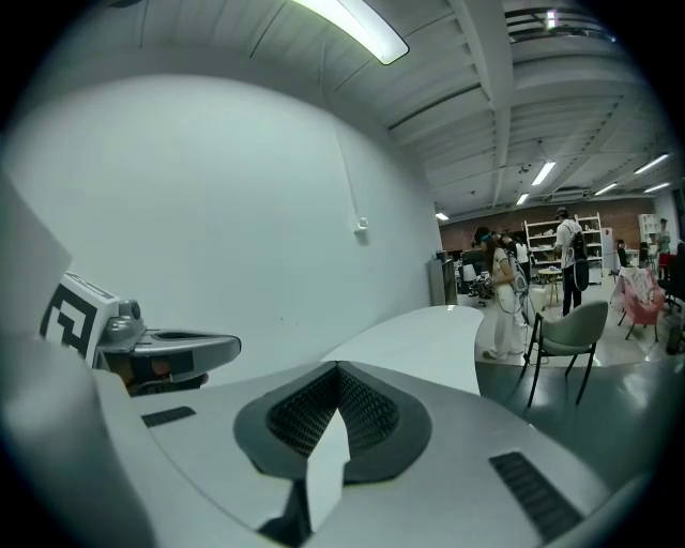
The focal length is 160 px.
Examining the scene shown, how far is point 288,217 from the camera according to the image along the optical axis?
609 mm

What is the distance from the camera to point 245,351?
0.475m

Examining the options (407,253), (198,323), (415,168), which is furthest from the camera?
(415,168)

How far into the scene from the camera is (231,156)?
452 mm

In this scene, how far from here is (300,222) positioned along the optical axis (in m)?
0.644

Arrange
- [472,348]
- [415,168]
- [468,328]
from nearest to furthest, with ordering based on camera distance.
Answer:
[472,348] → [468,328] → [415,168]

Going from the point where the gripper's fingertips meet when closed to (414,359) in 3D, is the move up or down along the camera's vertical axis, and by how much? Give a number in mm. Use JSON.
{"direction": "down", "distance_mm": 225}

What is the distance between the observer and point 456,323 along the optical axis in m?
0.691

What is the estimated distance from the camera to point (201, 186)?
395mm

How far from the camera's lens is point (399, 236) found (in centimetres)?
121.2

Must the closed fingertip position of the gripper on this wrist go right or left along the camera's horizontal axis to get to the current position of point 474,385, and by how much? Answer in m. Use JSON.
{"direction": "right", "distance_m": 0.374}

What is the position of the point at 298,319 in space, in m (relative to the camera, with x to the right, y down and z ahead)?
(-0.159, 0.146, 0.617)

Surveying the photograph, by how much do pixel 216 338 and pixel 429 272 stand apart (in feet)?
5.983

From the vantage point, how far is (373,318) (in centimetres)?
92.3

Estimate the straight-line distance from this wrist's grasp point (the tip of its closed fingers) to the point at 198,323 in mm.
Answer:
506

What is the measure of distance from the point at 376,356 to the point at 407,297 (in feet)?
2.522

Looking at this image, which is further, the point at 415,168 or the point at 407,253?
the point at 415,168

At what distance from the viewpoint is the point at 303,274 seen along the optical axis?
0.645 m

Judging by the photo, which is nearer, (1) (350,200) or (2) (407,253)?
(1) (350,200)

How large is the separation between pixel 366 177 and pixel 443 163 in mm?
2238

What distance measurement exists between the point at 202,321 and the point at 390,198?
4.463 feet

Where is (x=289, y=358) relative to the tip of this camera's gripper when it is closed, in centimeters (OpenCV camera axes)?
(-18.2, 23.9, 47.2)

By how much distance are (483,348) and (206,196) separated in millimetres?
2913

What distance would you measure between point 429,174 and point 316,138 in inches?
107.65

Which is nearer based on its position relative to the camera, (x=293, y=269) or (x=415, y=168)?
(x=293, y=269)

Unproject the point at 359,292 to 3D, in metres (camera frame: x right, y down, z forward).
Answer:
(0.108, 0.057, 0.856)

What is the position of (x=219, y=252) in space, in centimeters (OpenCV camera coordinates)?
(-37.6, -9.5, 44.4)
